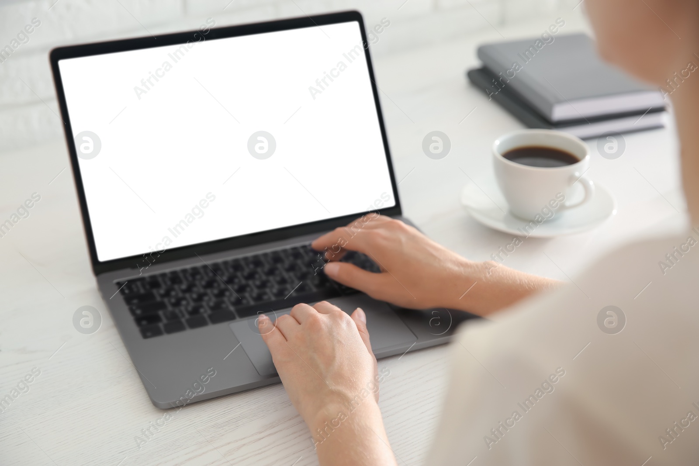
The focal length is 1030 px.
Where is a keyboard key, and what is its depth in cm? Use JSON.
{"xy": [287, 302], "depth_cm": 86.6}
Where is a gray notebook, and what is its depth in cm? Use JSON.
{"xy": [566, 79], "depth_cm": 117.4}
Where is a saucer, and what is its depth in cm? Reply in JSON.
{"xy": [548, 226], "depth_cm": 97.1}
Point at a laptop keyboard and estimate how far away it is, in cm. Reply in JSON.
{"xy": [232, 289], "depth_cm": 87.3}
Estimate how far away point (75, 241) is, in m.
0.964
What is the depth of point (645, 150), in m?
1.122
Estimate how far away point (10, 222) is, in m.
0.985
